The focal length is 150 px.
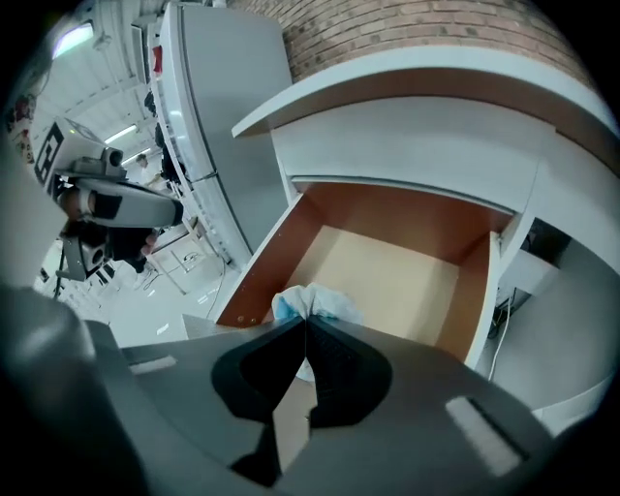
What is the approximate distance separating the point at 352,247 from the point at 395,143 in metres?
0.196

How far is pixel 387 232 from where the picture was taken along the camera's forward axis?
222 mm

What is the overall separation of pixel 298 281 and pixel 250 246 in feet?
1.609

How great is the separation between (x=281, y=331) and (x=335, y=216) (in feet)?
0.750

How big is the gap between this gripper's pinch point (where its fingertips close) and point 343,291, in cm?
15.3

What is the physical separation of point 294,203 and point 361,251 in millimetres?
150

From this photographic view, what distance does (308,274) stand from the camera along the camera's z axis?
0.288 meters

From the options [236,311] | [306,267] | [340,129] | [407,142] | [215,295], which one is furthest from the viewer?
[215,295]

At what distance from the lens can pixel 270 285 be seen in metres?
0.268

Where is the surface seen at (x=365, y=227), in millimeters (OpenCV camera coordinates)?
(98, -33, 245)

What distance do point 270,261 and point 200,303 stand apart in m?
1.231

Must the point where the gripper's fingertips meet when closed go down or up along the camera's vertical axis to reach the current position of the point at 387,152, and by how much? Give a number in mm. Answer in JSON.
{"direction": "up", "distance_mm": 140}

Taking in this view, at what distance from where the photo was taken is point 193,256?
136.6cm

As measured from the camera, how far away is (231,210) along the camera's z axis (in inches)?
22.00

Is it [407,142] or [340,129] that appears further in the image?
[340,129]

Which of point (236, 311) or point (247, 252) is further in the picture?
point (247, 252)

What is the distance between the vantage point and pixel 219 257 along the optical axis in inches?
48.43

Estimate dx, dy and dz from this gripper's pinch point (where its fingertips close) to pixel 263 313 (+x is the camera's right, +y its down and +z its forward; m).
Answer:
(-0.087, 0.082, 0.166)

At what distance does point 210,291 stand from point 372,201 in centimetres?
133.9

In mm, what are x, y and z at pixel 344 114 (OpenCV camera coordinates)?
(32, -121, 106)

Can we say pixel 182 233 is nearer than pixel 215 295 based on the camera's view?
Yes

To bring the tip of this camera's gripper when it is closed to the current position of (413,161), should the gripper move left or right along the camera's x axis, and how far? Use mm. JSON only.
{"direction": "right", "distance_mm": 99}

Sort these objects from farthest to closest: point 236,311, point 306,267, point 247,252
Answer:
point 247,252, point 306,267, point 236,311

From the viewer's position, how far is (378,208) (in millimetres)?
186

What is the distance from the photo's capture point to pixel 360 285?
9.21 inches

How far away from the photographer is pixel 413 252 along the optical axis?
0.216 metres

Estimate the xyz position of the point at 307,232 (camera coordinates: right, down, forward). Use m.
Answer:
(-0.004, -0.030, 0.300)
